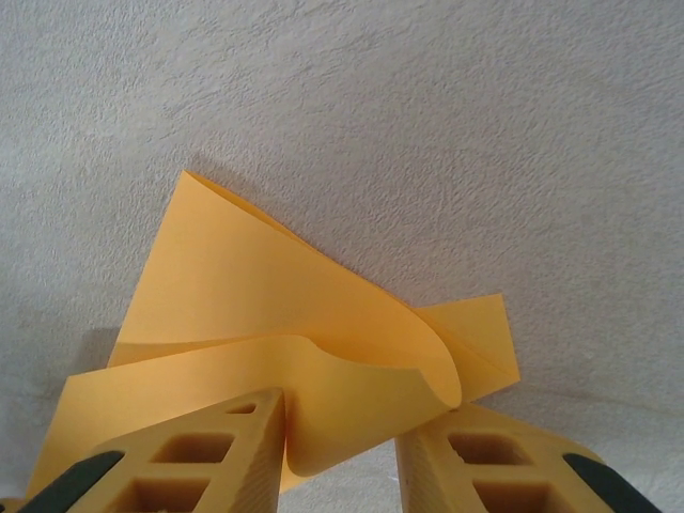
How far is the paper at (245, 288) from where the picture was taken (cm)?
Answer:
9.1
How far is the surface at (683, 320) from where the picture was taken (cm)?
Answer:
7.4
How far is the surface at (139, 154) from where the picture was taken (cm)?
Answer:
9.1
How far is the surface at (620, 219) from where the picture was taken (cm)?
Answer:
7.2
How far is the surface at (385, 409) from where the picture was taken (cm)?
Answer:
7.2
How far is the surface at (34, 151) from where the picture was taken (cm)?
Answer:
9.7
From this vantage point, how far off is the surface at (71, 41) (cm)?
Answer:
8.7
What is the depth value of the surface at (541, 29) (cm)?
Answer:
6.7
